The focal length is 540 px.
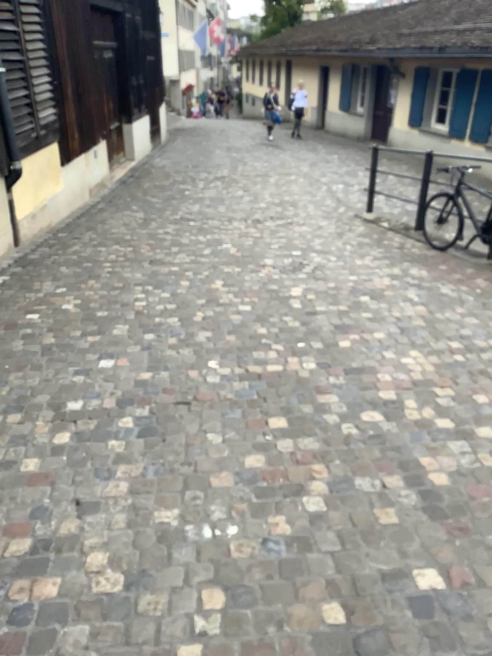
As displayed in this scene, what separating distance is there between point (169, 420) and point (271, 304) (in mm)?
1799

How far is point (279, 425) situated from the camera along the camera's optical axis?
2.69 m

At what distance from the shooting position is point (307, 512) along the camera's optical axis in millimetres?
2096

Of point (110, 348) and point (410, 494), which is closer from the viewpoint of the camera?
point (410, 494)

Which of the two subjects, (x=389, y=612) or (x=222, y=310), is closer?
(x=389, y=612)

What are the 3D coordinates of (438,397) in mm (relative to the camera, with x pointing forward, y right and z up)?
(2943, 1053, -416)

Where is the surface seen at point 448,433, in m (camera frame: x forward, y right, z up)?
(2.61, 0.98, -0.54)

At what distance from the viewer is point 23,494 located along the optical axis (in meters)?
2.20

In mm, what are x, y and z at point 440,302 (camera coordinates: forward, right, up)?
(4398, 1595, 150)

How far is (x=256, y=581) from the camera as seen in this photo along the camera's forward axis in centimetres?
178

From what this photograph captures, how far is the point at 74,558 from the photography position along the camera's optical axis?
6.15 feet

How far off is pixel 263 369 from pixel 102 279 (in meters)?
2.20

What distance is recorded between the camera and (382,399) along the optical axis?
292 cm

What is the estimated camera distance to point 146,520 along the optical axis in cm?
206

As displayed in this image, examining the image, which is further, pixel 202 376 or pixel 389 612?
pixel 202 376

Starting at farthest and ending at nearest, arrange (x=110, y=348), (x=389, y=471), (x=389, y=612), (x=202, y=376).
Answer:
(x=110, y=348) → (x=202, y=376) → (x=389, y=471) → (x=389, y=612)

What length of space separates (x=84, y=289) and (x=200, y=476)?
275cm

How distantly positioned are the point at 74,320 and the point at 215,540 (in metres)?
2.49

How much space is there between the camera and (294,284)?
475 cm

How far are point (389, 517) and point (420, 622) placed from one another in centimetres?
46

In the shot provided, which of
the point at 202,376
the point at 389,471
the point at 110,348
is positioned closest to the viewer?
the point at 389,471

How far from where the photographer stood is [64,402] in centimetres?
290

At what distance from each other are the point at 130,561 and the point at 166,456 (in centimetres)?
62
